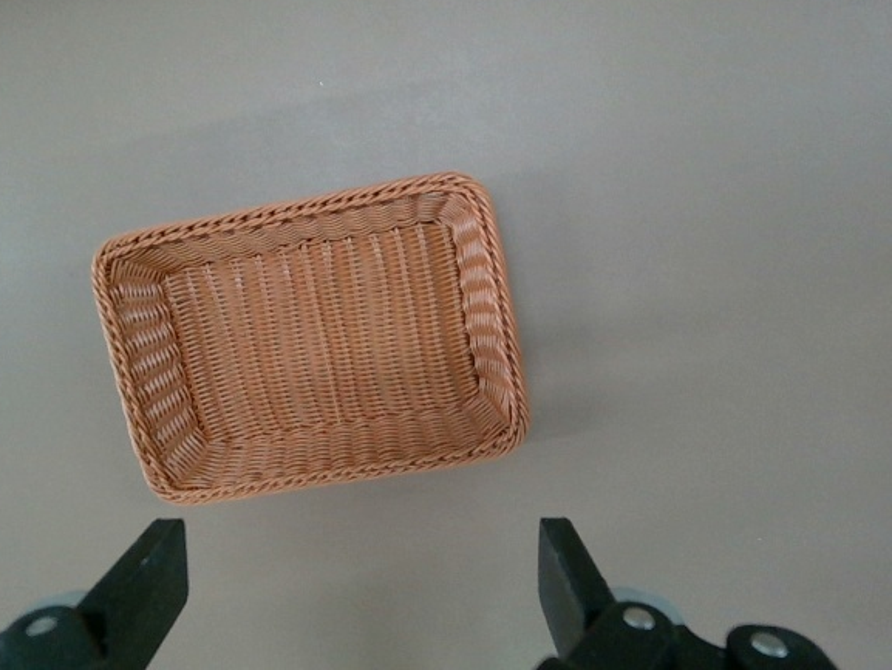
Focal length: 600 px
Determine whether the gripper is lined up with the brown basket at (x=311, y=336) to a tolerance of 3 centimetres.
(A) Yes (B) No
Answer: (B) No
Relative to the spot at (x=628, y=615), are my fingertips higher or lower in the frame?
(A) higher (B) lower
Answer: (A) higher
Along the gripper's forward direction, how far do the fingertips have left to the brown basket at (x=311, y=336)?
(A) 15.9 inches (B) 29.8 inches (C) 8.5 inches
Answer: (A) 15.9 inches
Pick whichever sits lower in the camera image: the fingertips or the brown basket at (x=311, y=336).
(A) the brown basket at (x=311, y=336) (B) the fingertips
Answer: (B) the fingertips
